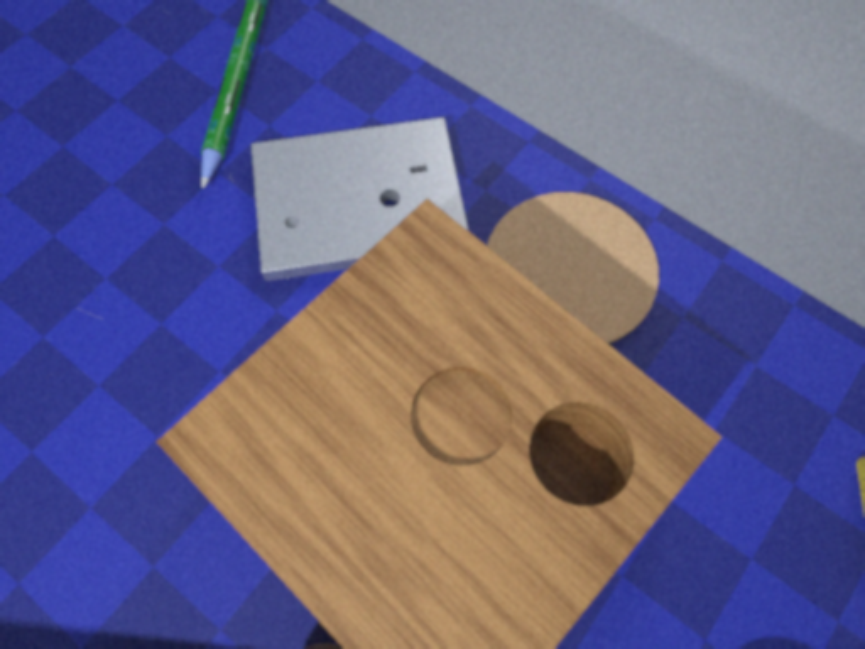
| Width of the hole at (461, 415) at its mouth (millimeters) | 40 millimeters |
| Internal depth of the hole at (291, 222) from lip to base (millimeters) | 4 millimeters |
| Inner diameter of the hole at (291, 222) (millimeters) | 8 millimeters |
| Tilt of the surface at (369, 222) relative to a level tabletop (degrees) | 0° |
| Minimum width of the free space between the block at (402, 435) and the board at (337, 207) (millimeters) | 6 millimeters |
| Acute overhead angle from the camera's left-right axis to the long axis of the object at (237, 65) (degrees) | 83° |
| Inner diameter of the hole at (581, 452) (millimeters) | 40 millimeters |
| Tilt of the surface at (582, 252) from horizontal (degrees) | 0° |
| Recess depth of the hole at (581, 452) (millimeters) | 35 millimeters |
